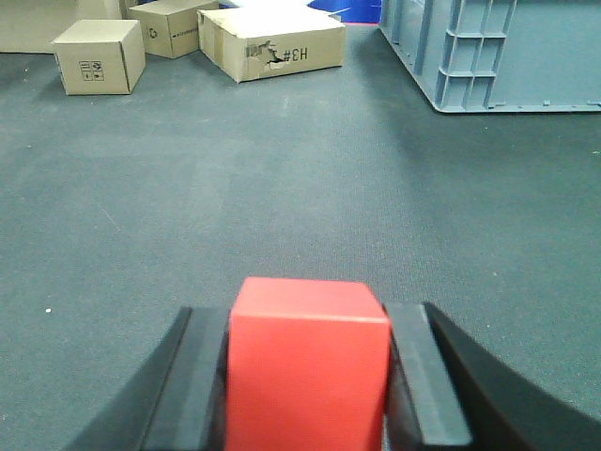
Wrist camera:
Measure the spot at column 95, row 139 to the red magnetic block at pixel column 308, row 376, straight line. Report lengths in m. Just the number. 0.708
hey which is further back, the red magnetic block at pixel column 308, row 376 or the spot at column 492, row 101 spot at column 492, row 101
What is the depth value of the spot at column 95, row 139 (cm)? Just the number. 71.1
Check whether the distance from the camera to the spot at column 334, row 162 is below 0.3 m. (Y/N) N
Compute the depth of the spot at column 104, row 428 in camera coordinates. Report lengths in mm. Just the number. 69
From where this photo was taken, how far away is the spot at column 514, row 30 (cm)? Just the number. 70.4
